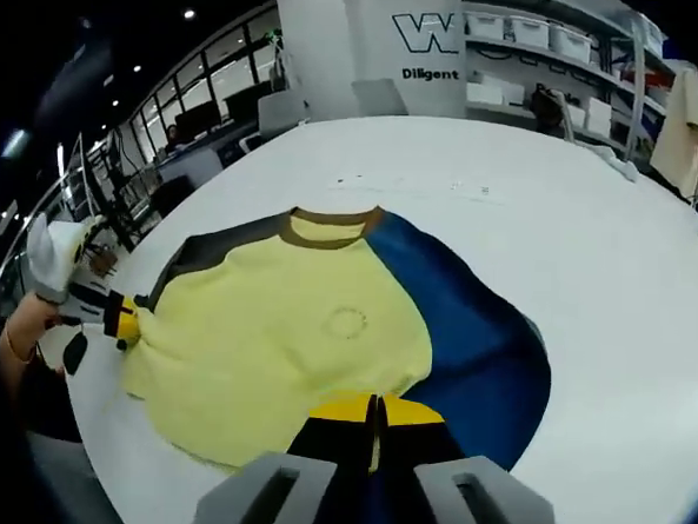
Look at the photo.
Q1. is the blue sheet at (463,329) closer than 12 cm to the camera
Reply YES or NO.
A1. NO

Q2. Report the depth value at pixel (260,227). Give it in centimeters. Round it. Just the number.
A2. 33

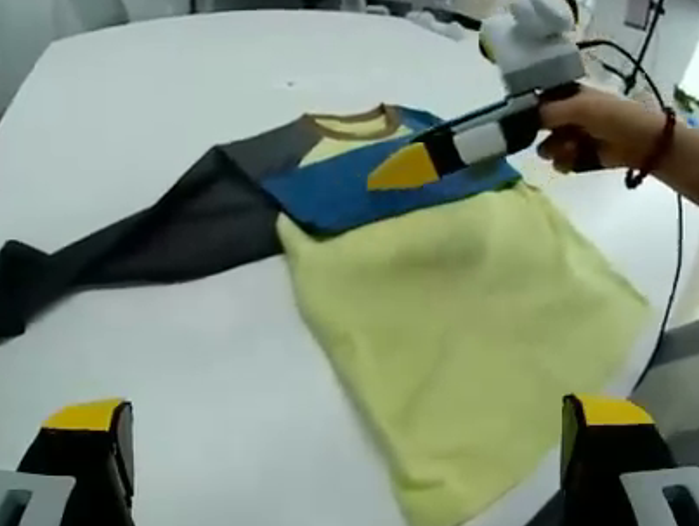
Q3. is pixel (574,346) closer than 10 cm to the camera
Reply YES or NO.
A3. NO

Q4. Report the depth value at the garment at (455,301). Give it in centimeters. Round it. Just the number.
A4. 29

